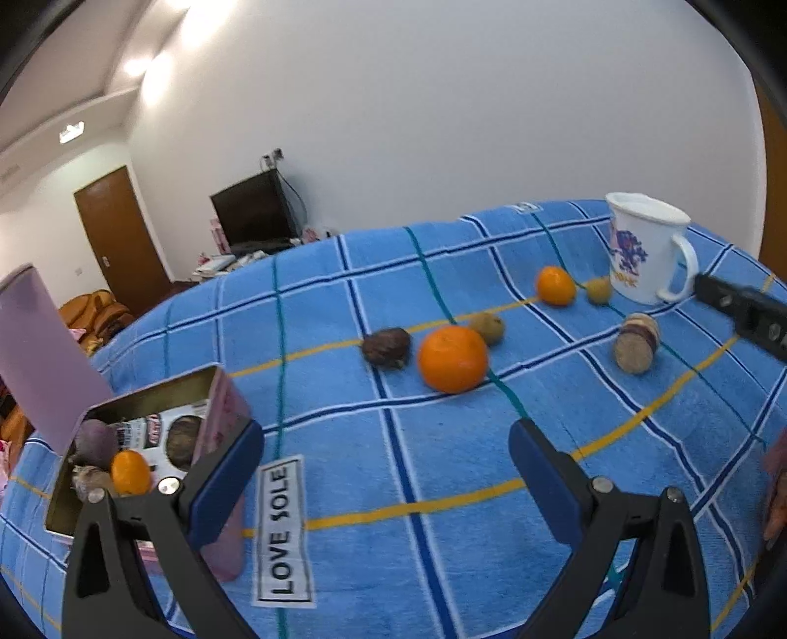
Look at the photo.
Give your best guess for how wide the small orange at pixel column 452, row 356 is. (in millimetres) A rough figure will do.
To fit around the small orange at pixel column 452, row 356, the fingers should spread 47 millimetres.
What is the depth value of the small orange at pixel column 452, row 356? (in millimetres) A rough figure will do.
Measured from the camera, the small orange at pixel column 452, row 356 is 190 millimetres away.
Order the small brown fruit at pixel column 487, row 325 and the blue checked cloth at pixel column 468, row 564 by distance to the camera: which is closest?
Between the blue checked cloth at pixel column 468, row 564 and the small brown fruit at pixel column 487, row 325, the nearer to the camera turns out to be the blue checked cloth.
